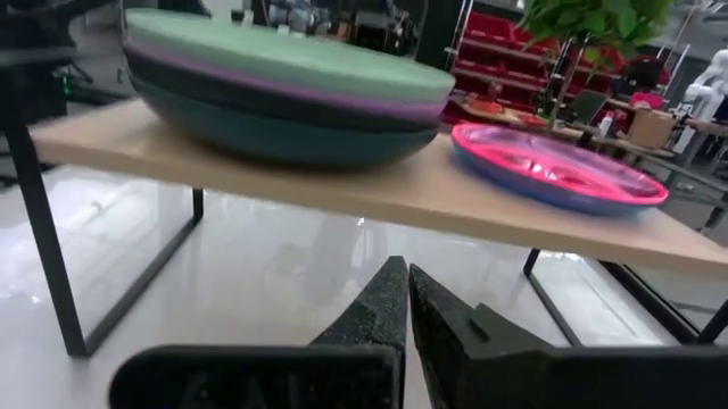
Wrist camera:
**Question:** How far is the spot at pixel column 340, row 240 from where the picture was taken? I need it in cm. Use a full sentence.
**Answer:** The camera is separated from the spot at pixel column 340, row 240 by 41.4 centimetres.

**Question:** What is the distance between the spot at pixel column 479, row 100 and the spot at pixel column 273, row 283, measured point to point? I need it in cm. Use a full sentence.
**Answer:** A straight line from the spot at pixel column 479, row 100 to the spot at pixel column 273, row 283 would be 327.7 centimetres long.

**Question:** How far off is the spot at pixel column 196, row 374 from whoever took this picture? I need it in cm. Use a full sentence.
**Answer:** In camera coordinates, the spot at pixel column 196, row 374 has a depth of 3.7 centimetres.

**Question:** From the camera, how far is the spot at pixel column 479, row 100? I need it in cm. Use a full sentence.
**Answer:** From the viewpoint of this photo, the spot at pixel column 479, row 100 is 324.7 centimetres away.

**Question:** the depth at the spot at pixel column 365, row 364? I need it in cm. Use a full sentence.
**Answer:** The spot at pixel column 365, row 364 sits 3.6 centimetres from the camera.

**Question:** How far is it from the spot at pixel column 387, row 267 over to the spot at pixel column 159, row 33? I need it in cm. Use a full sentence.
**Answer:** The segment joining the spot at pixel column 387, row 267 and the spot at pixel column 159, row 33 has a length of 14.3 centimetres.

**Question:** distance camera the spot at pixel column 387, row 267
I need it in cm. Use a full sentence.
**Answer:** From where the picture was taken, the spot at pixel column 387, row 267 is about 9.8 centimetres away.

**Question:** Any idea how far the spot at pixel column 340, row 240 is from the spot at pixel column 365, row 364? I need it in cm. Use a full sentence.
**Answer:** The 3D distance between the spot at pixel column 340, row 240 and the spot at pixel column 365, row 364 comes to 38.0 centimetres.

